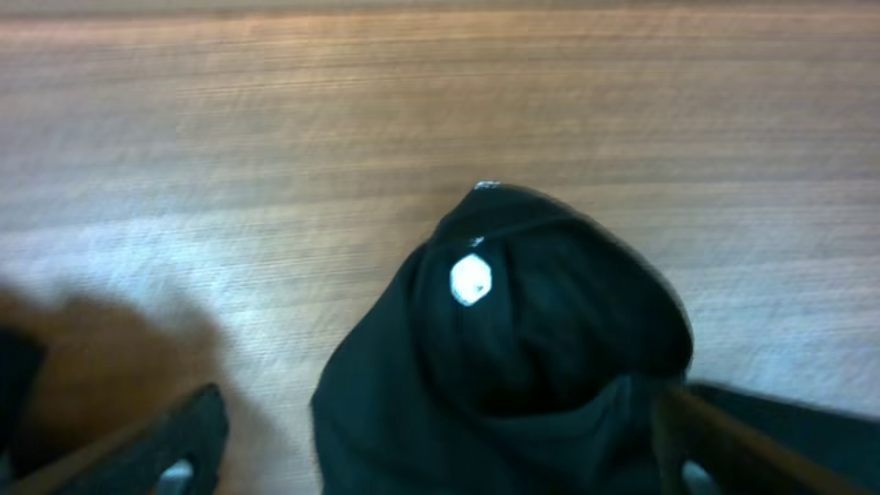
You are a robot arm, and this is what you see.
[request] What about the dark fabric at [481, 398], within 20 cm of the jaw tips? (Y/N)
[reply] Y.
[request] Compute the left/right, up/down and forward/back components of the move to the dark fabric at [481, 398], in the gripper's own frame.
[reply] Right: 1.9 cm, down: 7.5 cm, forward: 7.9 cm.
